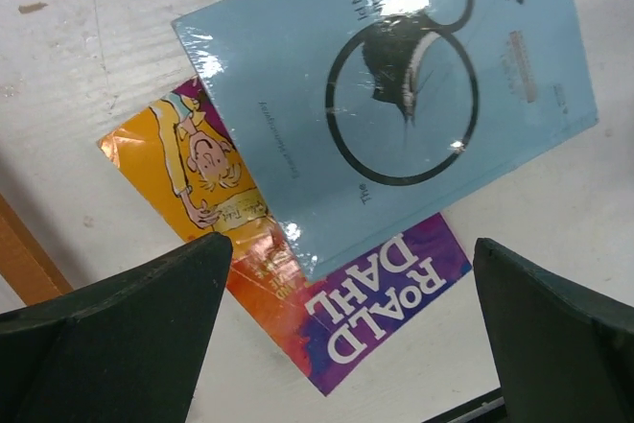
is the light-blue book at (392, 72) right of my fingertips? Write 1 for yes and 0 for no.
1

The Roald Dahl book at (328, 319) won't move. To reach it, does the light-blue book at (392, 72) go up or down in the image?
down

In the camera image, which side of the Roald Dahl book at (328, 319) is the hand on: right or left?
right

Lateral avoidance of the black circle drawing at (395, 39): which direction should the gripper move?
left

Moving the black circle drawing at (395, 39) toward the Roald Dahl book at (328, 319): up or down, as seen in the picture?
down

